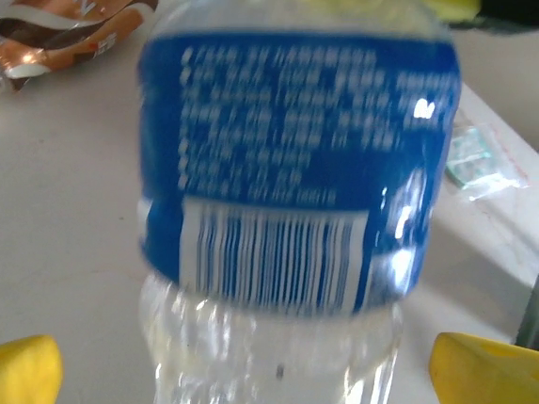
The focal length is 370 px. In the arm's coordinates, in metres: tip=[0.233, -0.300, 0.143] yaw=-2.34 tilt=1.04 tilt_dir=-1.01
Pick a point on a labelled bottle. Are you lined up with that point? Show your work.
Labelled bottle: pixel (51, 30)
Where the gripper would land if it went straight down: (155, 398)
Offset right in the picture ~ -0.096 m
Offset up in the picture ~ 0.199 m
Picture right, in the arm's axes = (cos(yaw), sin(yaw)) = (cos(-2.34), sin(-2.34)) = (-0.696, -0.718)
Picture up, in the arm's axes = (-sin(yaw), cos(yaw)) = (0.718, -0.696)
Move = offset right * picture right + offset up * picture up = -0.096 * (-0.696, -0.718) + 0.199 * (0.718, -0.696) = (0.210, -0.070) m
New position = tip + move = (0.233, -0.300) + (0.210, -0.070) = (0.443, -0.370) m
Length of the move = sqrt(0.210**2 + (-0.070)**2) = 0.221 m
Lined up (within 0.02 m)? 0.221 >= 0.02, so no
